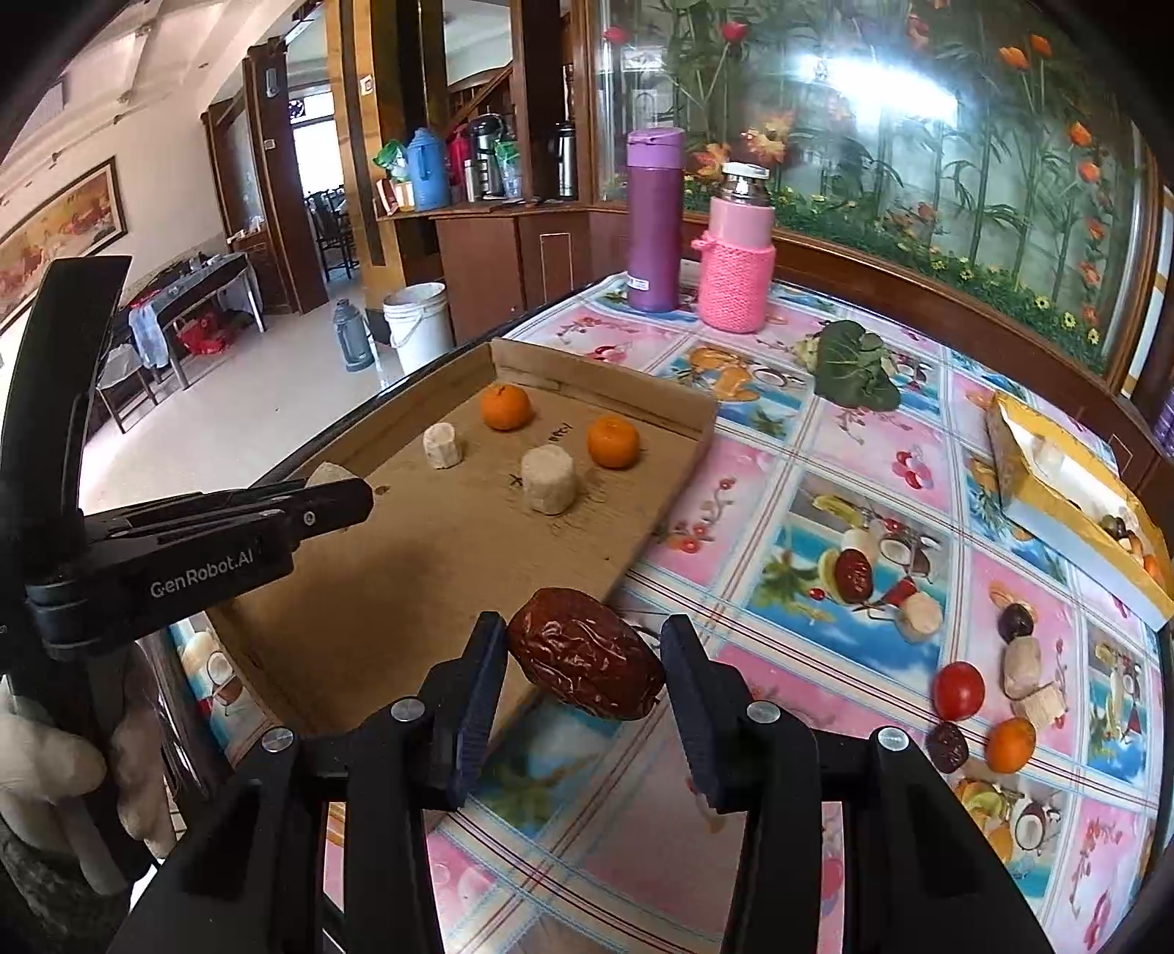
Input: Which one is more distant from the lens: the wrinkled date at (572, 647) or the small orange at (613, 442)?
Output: The small orange
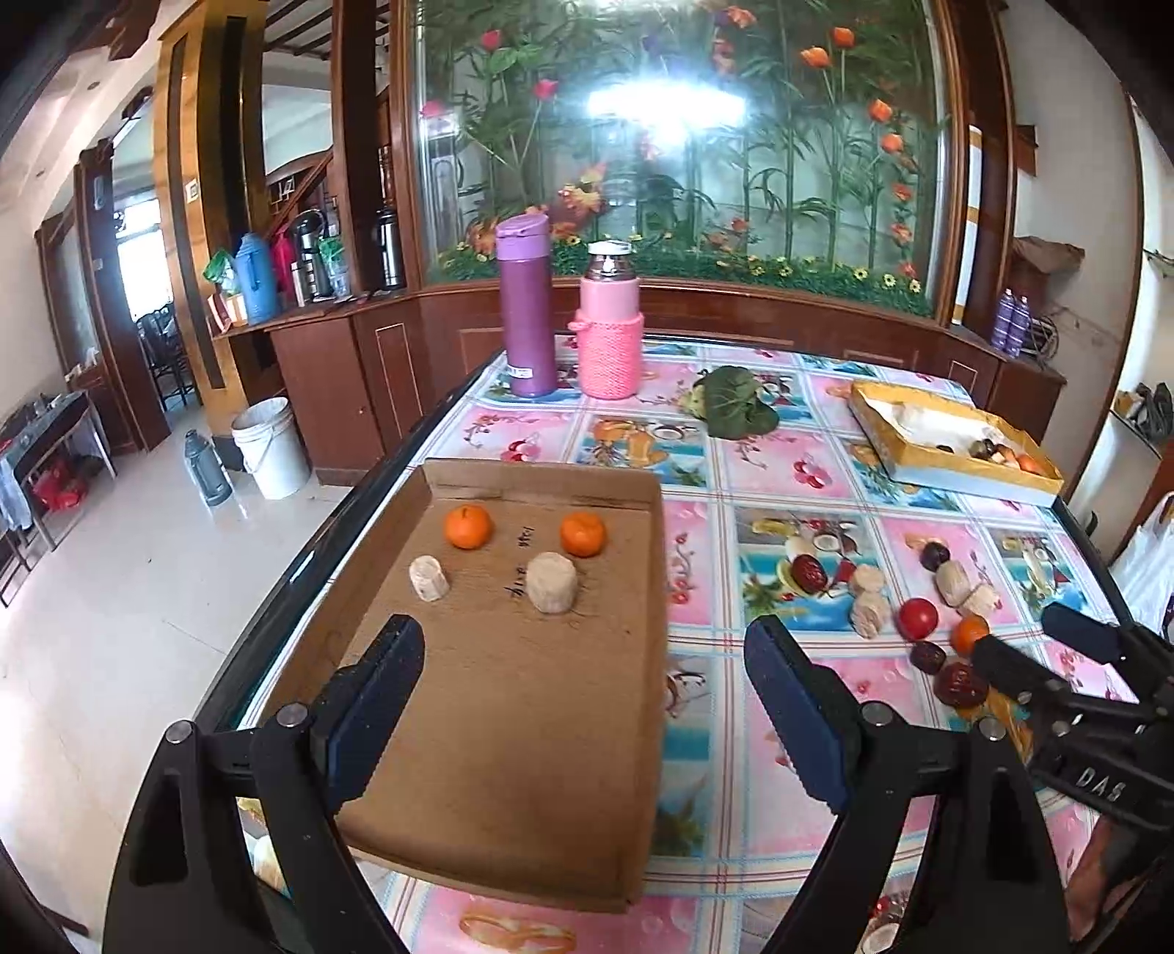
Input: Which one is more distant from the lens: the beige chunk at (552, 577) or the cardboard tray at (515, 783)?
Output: The beige chunk
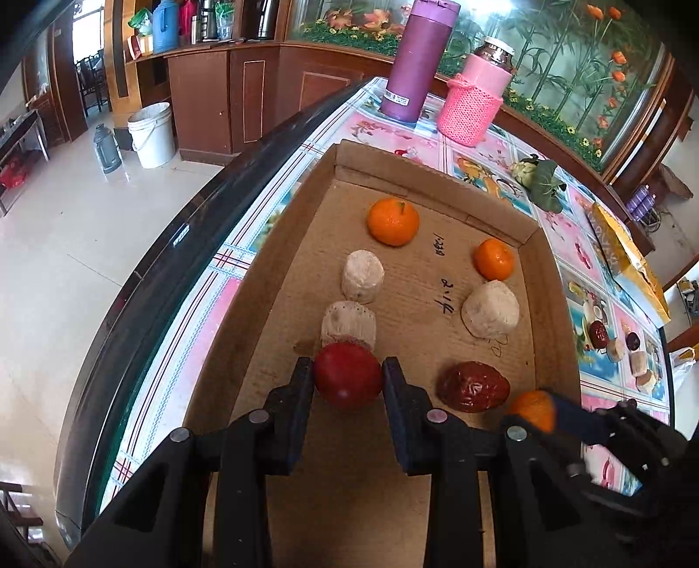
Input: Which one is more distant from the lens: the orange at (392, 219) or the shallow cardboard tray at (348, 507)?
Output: The orange
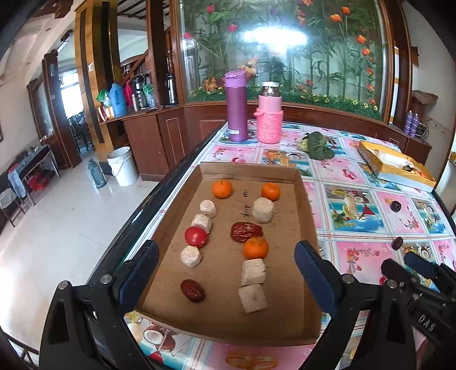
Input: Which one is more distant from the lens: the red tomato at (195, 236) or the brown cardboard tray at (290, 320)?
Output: The red tomato
